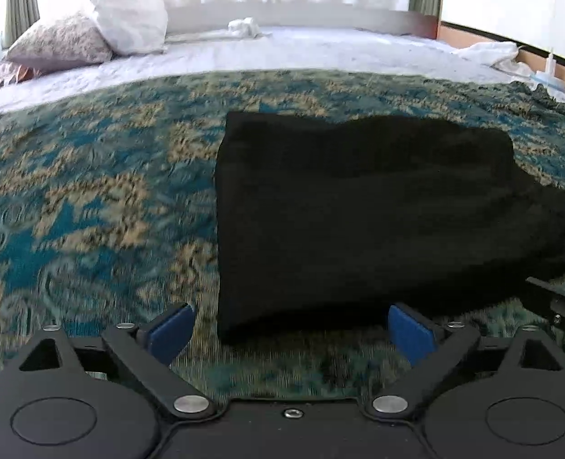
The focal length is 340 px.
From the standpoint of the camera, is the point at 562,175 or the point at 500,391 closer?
the point at 500,391

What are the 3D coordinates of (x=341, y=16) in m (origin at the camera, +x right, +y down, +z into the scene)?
(0.294, -1.094, 1.482)

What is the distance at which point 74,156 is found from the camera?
1.072ft

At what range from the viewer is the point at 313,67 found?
26.48 inches

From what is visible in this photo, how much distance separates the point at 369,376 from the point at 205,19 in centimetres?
170.1

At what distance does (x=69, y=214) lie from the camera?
9.49 inches

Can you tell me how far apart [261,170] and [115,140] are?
218 mm

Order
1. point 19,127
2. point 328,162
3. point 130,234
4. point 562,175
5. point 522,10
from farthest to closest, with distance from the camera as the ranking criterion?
point 522,10
point 19,127
point 562,175
point 328,162
point 130,234

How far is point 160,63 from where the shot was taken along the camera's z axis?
0.753m

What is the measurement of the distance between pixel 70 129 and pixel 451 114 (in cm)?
57.9

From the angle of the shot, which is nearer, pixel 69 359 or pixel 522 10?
pixel 69 359

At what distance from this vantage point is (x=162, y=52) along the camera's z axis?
2.993 feet

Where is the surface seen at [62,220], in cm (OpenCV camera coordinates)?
(-18.0, -0.7, 23.6)

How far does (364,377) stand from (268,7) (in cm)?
171.5

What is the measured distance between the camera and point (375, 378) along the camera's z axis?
14.3 cm

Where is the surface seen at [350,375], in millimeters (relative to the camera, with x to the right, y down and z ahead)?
(31, 68, 145)

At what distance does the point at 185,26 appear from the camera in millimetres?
1387

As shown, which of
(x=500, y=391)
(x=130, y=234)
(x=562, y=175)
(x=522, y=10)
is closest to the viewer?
(x=500, y=391)

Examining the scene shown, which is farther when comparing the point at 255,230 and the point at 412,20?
the point at 412,20

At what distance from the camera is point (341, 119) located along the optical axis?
1.357 feet

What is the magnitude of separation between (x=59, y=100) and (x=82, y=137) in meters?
0.304

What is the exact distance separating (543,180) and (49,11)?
6.473 feet

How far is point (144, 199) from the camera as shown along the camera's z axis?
259 mm
